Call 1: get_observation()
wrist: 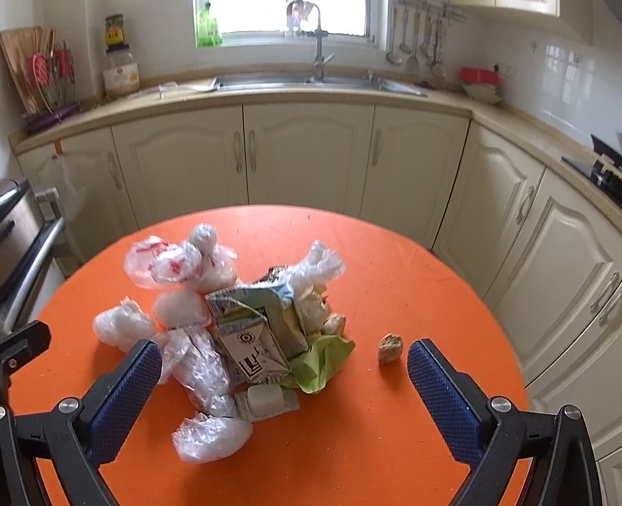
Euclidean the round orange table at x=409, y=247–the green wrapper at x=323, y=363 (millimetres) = 229
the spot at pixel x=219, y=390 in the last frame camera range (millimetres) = 208
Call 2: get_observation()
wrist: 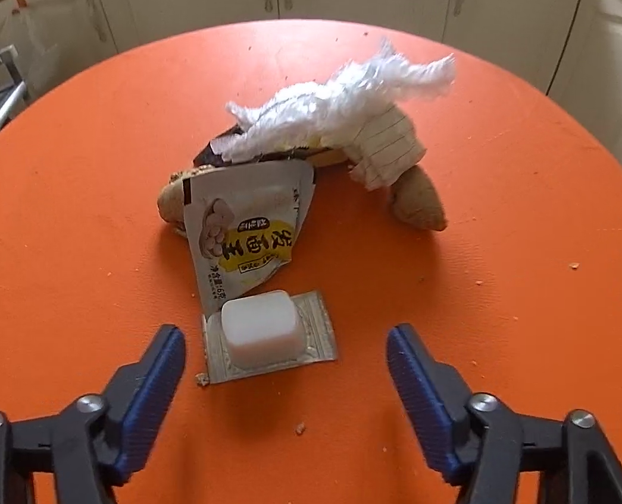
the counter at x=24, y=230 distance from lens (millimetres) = 172
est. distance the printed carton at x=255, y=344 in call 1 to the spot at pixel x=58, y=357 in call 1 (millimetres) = 239
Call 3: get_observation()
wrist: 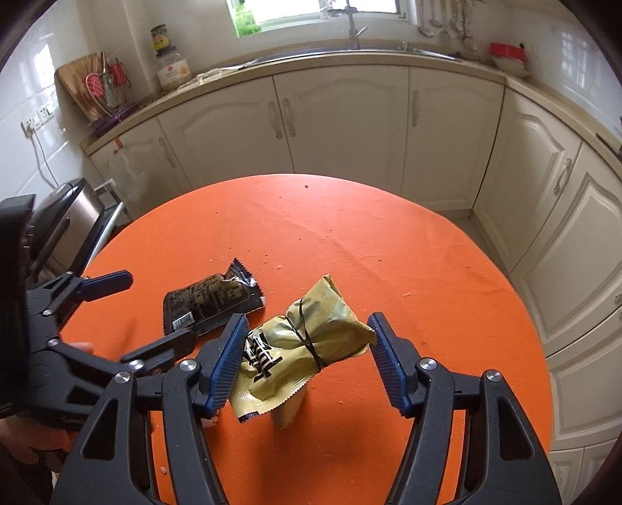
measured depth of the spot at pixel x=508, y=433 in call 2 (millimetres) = 66
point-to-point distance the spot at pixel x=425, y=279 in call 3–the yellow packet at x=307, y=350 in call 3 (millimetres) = 116
